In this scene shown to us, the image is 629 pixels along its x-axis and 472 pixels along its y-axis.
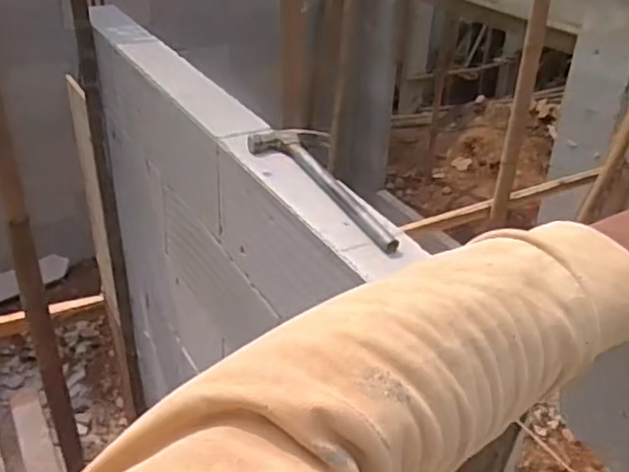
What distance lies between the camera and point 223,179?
1091 mm

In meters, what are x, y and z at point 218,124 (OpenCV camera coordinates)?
(-0.165, -0.192, 1.137)

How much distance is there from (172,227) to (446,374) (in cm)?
127.6

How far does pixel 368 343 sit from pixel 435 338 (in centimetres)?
2.8

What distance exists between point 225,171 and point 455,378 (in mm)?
883

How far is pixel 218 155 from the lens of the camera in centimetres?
107.5

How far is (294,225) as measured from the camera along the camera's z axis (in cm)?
90.3

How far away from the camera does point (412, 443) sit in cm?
20.4

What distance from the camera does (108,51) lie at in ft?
5.304

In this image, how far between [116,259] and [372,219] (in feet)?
4.467

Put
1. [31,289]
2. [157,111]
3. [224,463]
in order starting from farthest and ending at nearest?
[31,289] > [157,111] > [224,463]

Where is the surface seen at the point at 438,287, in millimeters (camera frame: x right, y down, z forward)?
(44, 19, 237)

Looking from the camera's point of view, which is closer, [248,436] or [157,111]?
[248,436]

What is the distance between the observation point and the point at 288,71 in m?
2.435

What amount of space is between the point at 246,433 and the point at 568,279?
0.507 feet

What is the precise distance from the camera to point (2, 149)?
1944 mm

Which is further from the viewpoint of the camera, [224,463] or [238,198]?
[238,198]

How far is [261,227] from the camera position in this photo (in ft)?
3.277

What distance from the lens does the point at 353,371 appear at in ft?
0.654

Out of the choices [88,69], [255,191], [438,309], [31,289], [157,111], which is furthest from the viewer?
[31,289]

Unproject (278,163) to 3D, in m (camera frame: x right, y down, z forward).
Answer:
(-0.055, -0.111, 1.018)

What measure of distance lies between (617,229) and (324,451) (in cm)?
22.1
